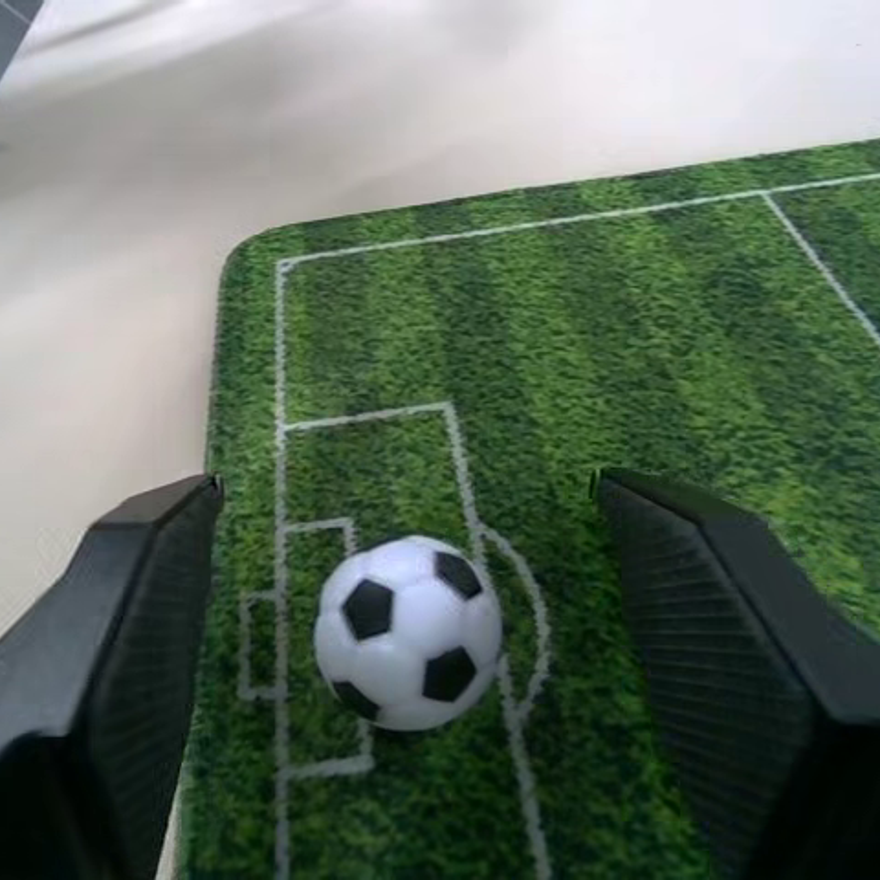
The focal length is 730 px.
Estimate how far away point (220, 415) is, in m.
0.13
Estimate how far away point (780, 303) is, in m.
0.13
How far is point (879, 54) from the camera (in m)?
0.18
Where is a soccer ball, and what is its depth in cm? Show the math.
Pixel: (406, 633)
Endpoints: (335, 568), (481, 696)
Size in pixels = sqrt((481 - 335)^2 + (696 - 568)^2) = 194 px
True size ≈ 2.4 cm
Distance = focal length * true size / size in pixels = 730 * 2.4 / 194 = 9.0 cm
